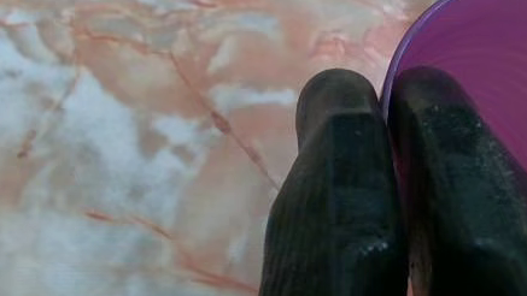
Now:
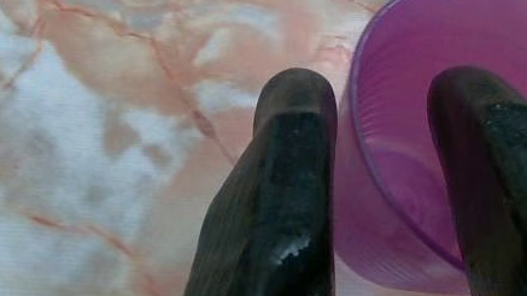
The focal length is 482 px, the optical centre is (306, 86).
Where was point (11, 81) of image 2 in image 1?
[59, 104]
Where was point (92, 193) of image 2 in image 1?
[134, 190]
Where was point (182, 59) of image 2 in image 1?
[198, 68]
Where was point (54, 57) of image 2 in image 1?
[91, 79]
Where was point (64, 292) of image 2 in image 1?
[120, 272]
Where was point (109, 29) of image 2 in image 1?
[133, 50]
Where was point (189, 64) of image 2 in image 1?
[204, 72]
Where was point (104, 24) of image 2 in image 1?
[129, 46]
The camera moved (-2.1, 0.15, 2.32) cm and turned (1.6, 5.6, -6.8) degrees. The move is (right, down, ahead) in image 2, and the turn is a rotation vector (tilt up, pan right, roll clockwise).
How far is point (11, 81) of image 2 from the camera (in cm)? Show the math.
Match in image 1: (59, 104)
Lens distortion: small
With the camera's turn undone = (59, 104) rotated by (-1.6, -5.6, 6.8) degrees = (-5, 85)
Disparity in x = -5 - 11 = -16 px
Pixels from centre = -5 - 306 = -311 px
Depth = (focal length × move right - pixels from centre × move ahead) / disparity = (482 × (-2.1) - (-311) × 2.32) / (-16) = (-1012.2 - (-721.52)) / (-16) = -290.68 / (-16) = 18.2 cm
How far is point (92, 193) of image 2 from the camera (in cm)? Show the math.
Match in image 1: (134, 190)
Lens distortion: small
With the camera's turn undone = (134, 190) rotated by (-1.6, -5.6, 6.8) degrees = (65, 184)
Disparity in x = 65 - 92 = -27 px
Pixels from centre = 65 - 306 = -241 px
Depth = (focal length × move right - pixels from centre × move ahead) / disparity = (482 × (-2.1) - (-241) × 2.32) / (-27) = (-1012.2 - (-559.12)) / (-27) = -453.08 / (-27) = 16.8 cm
